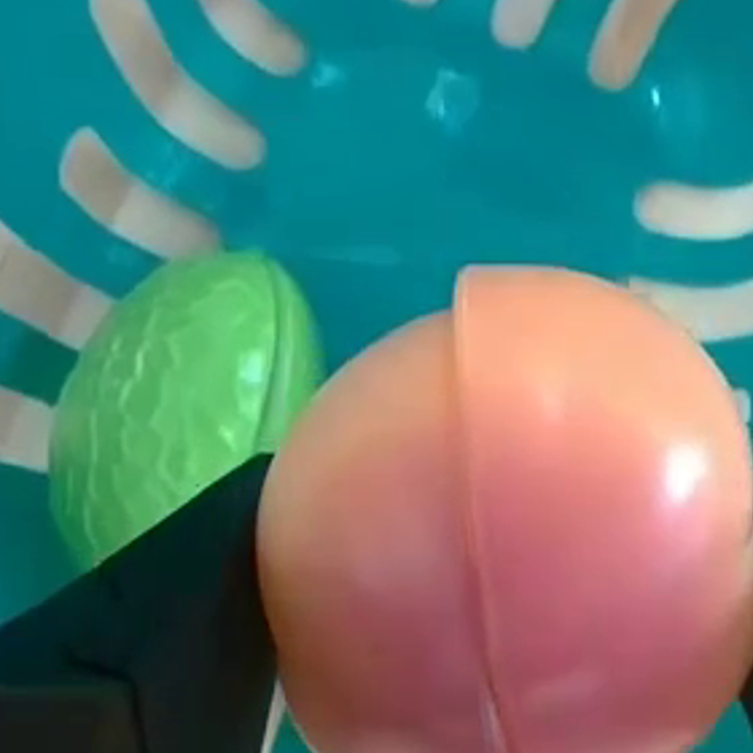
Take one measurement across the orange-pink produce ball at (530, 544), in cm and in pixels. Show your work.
Actual size: about 4.5 cm
Endpoints: (263, 574), (752, 520)
Apparent size = sqrt((752 - 263)^2 + (574 - 520)^2) = 492 px
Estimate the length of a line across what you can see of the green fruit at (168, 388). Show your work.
Actual size: about 5.3 cm
Endpoints: (51, 465), (303, 301)
Apparent size = sqrt((303 - 51)^2 + (465 - 301)^2) = 301 px
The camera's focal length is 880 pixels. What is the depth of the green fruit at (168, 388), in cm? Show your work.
Distance = focal length * actual size / apparent size = 880 * 5.3 / 301 = 15.5 cm
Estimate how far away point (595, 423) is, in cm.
7.5
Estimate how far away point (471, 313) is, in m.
0.08
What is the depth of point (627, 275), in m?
0.21
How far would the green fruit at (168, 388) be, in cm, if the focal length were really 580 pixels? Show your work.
Distance = focal length * actual size / apparent size = 580 * 5.3 / 301 = 10.2 cm
